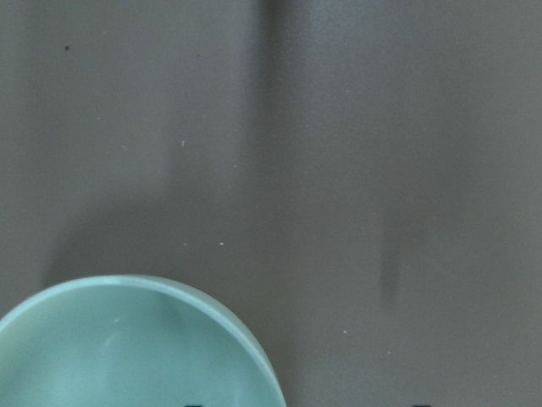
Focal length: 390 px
Query: Camera distance of point column 400, row 75 (cm)? Digits only.
Result: 19.5
Query: Tell me the distance from the viewpoint to point column 423, row 378. Use cm. Digits only.
Result: 20.0
Query: Where along the depth axis is point column 350, row 227, counting from the camera (cm)? Digits only.
Result: 19.9
Query: What is the distance between the camera and point column 56, row 196 (cm)? Digits only.
Result: 20.7
Query: Can you tell how far point column 138, row 125 is from the camera (cm)? Digits only.
Result: 20.3
